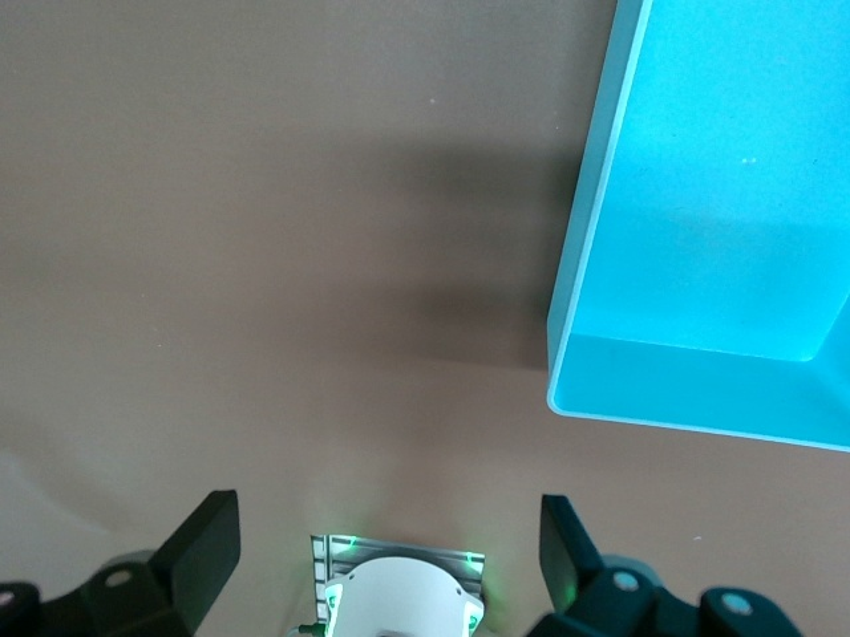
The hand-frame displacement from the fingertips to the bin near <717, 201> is 8.7 inches to the right, 4.8 inches up and 8.5 inches forward.
